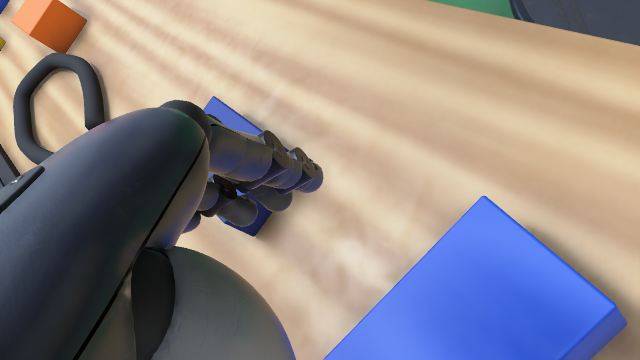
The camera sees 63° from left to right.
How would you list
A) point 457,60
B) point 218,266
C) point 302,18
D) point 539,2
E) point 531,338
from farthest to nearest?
point 539,2, point 302,18, point 457,60, point 531,338, point 218,266

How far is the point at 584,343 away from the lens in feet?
0.840

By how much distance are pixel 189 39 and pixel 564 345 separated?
549mm

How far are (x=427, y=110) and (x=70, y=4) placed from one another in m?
0.771

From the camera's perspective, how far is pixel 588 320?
251 mm

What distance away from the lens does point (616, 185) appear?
31.4 cm

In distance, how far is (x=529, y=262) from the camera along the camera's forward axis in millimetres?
276

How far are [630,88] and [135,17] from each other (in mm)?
654

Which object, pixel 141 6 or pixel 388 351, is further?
pixel 141 6

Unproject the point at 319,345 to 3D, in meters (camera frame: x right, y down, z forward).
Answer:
(0.000, 0.121, 0.384)

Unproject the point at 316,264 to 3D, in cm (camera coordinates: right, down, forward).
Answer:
(-0.3, 6.6, 41.4)

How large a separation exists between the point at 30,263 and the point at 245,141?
0.088 meters

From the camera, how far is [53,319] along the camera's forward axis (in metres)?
0.076

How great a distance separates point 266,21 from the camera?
0.576 m

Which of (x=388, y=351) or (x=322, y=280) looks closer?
(x=388, y=351)

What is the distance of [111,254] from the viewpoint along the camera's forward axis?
0.089m

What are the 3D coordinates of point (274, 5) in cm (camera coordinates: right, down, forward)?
(-5.0, -19.2, 57.9)

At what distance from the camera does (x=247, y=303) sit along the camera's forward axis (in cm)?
10.4

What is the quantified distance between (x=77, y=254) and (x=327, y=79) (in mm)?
419

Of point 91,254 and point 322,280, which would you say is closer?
point 91,254

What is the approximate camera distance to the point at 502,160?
360 mm

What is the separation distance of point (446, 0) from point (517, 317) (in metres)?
1.326

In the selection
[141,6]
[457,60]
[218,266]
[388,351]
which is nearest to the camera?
[218,266]
